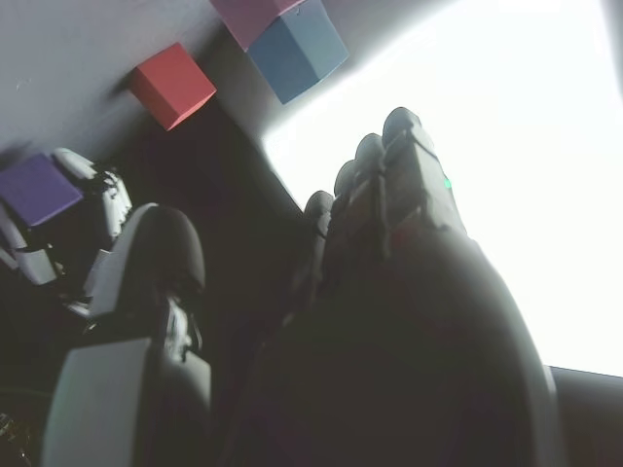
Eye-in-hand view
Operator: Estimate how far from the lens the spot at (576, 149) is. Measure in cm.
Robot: 39.3 cm.
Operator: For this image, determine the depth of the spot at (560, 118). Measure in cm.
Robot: 38.1 cm.
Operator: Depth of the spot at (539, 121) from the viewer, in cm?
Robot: 39.6 cm.
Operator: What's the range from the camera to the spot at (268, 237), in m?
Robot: 0.824 m.
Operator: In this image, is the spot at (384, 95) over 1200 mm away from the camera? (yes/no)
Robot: No.
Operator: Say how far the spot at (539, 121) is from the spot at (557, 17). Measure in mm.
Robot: 113 mm.
